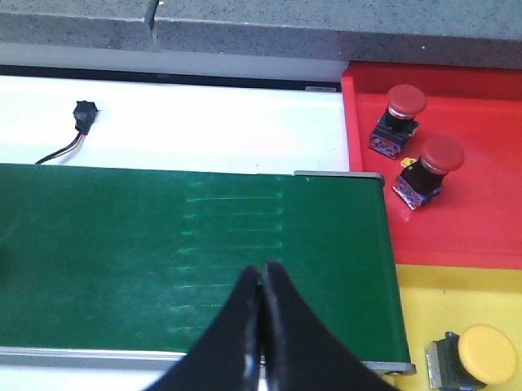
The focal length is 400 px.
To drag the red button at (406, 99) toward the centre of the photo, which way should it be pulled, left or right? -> left
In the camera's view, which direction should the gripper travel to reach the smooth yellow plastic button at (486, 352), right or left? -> right
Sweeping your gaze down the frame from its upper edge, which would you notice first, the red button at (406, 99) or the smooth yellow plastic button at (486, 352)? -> the red button
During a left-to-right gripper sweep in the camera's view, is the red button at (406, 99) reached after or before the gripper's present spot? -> after
